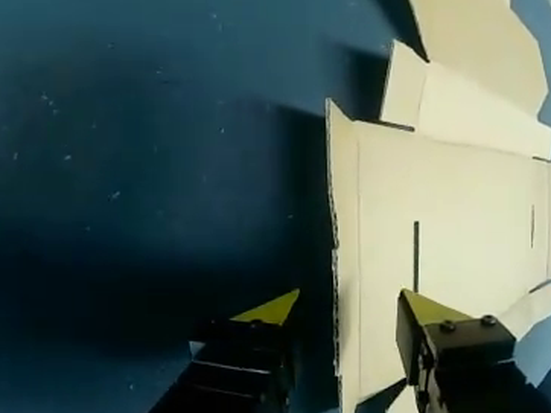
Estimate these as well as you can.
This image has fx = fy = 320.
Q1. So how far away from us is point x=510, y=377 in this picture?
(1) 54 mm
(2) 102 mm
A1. (1) 54 mm

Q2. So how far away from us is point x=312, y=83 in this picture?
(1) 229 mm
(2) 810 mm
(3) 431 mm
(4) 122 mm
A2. (4) 122 mm

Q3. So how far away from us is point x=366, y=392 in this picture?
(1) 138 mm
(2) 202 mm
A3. (1) 138 mm

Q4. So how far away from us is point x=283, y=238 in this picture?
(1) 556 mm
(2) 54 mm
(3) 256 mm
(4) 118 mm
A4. (4) 118 mm

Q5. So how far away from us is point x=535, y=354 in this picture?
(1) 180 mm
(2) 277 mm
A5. (2) 277 mm

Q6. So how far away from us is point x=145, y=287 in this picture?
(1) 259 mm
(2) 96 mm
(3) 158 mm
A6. (2) 96 mm

